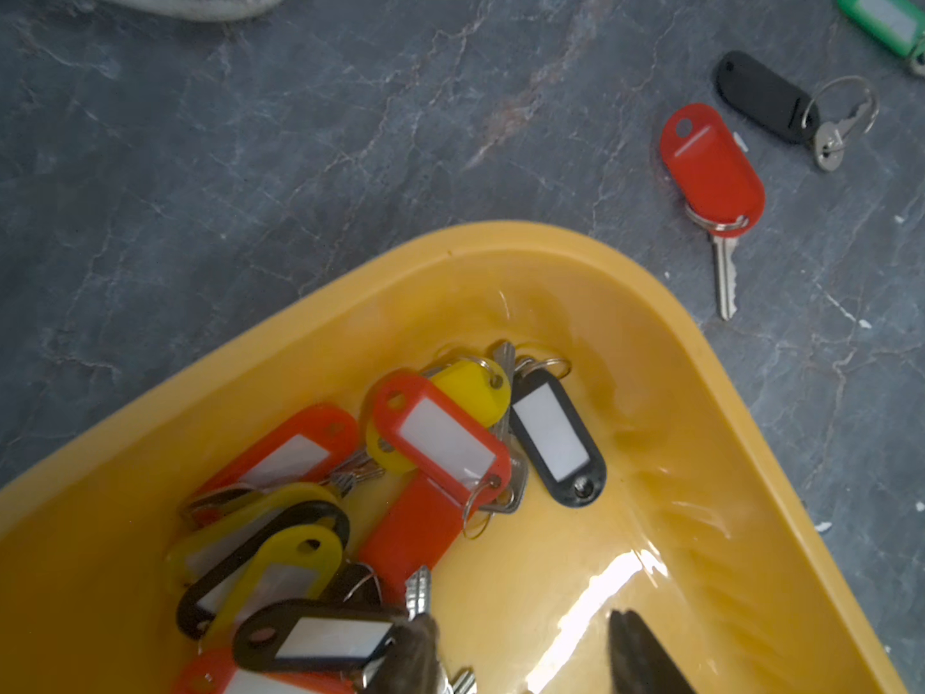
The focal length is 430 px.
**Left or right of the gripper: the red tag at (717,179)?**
right

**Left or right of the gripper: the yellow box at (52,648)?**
left

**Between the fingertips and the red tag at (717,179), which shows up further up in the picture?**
the red tag at (717,179)

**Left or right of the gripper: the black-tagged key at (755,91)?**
right

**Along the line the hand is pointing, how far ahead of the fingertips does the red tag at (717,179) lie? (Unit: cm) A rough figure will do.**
11 cm

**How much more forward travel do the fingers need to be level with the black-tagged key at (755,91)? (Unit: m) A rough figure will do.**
0.14 m

